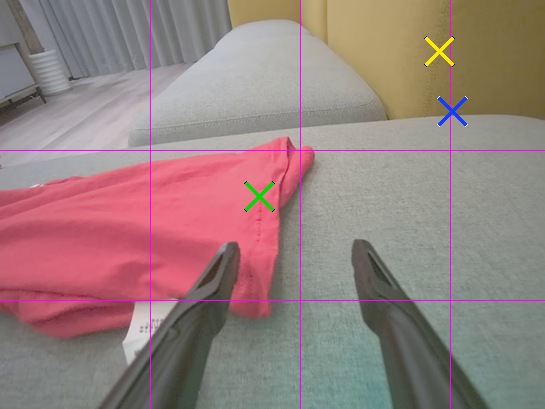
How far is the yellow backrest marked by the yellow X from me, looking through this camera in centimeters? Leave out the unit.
46.0
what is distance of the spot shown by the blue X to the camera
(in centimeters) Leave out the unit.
49.8
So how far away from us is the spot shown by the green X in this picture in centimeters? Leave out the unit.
19.3
